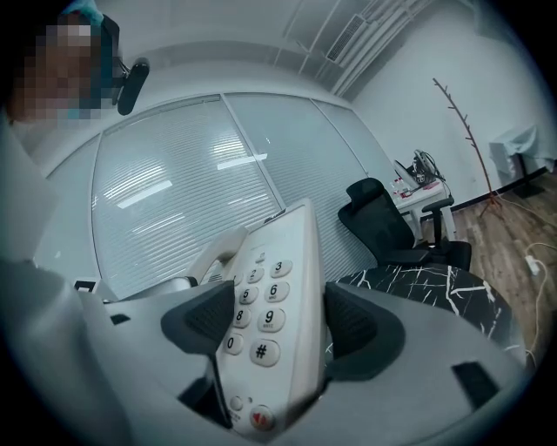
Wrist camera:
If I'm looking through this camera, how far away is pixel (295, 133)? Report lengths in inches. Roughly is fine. 38 inches.
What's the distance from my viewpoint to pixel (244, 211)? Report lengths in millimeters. 680 millimeters.
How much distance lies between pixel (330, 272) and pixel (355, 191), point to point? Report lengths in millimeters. 559 millimeters.
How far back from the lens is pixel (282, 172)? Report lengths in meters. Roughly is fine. 0.83 meters.
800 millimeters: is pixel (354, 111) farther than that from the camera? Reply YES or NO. YES.
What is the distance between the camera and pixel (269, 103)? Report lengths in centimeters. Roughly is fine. 100 centimeters.
